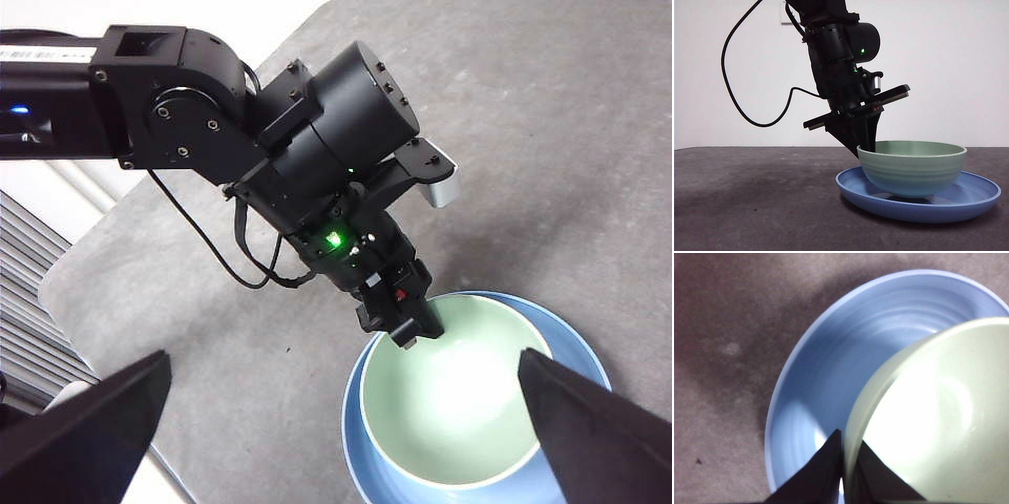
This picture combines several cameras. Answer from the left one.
1. So is the bowl at (451,410) left of the fingers, or right of them?
a. right
b. left
a.
2. What is the remaining forward travel for the fingers to reach the bowl at (451,410)?
a. 8.4cm
b. 19.8cm
c. 5.4cm
d. 12.9cm
b.
3. Euclidean distance, fingertips → the plate at (354,441)?
a. 59.3cm
b. 13.2cm
c. 6.2cm
d. 28.0cm
d.
4. For the bowl at (451,410), give the up-or-down offset from the gripper's boresight in the wrist image.
a. down: 18.0cm
b. up: 18.0cm
a.
